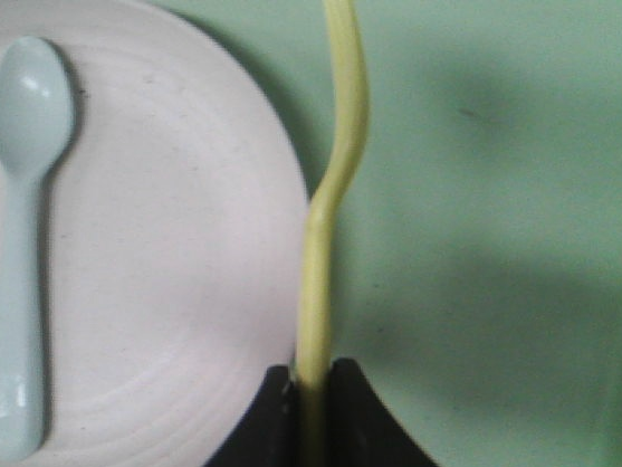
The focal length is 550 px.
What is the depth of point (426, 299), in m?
0.21
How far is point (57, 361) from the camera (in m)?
0.21
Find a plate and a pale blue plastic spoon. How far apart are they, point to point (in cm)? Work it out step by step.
Plate: at (176, 192), depth: about 21.3 cm
Pale blue plastic spoon: at (34, 103), depth: about 20.7 cm
Offset across the image: about 6.1 cm
Depth offset = 21.3 - 20.7 = 0.6 cm
Distance = sqrt(offset across the image^2 + depth offset^2) = sqrt(6.1^2 + 0.6^2) = 6.1 cm
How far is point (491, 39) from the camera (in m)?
0.22
